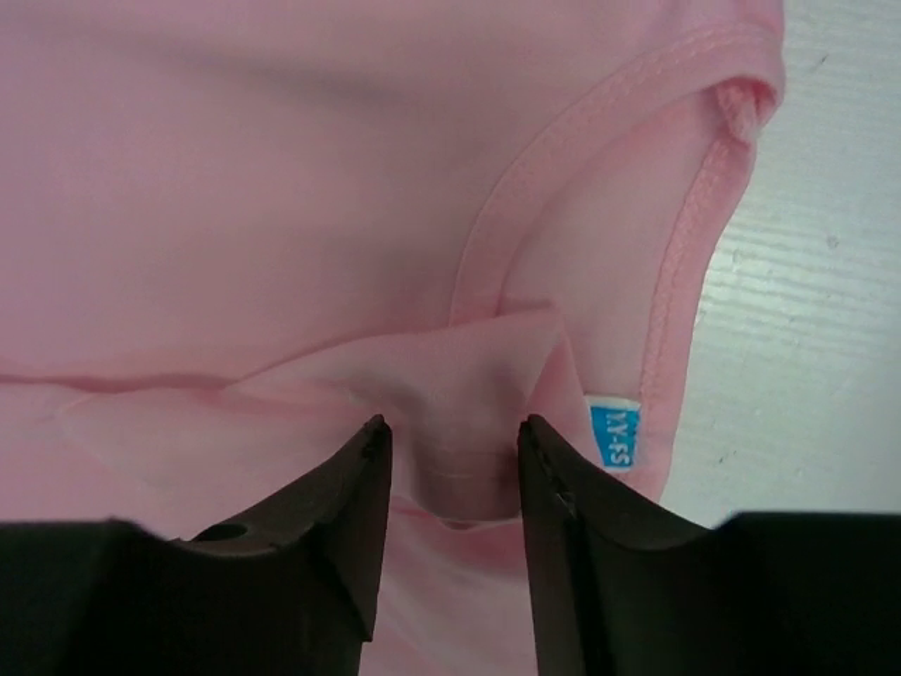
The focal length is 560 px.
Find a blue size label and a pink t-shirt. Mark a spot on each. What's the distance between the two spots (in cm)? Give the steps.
Blue size label: at (614, 430), depth ~ 15.9 cm
Pink t-shirt: at (282, 183), depth ~ 16.6 cm
Offset in the image plane ~ 12.2 cm
Depth offset = 16.6 - 15.9 = 0.7 cm
Total distance = sqrt(offset in the image plane**2 + depth offset**2) = sqrt(12.2**2 + 0.7**2) = 12.2 cm
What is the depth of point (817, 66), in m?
0.137
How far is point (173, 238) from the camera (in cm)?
17.6
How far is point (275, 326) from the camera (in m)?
0.173
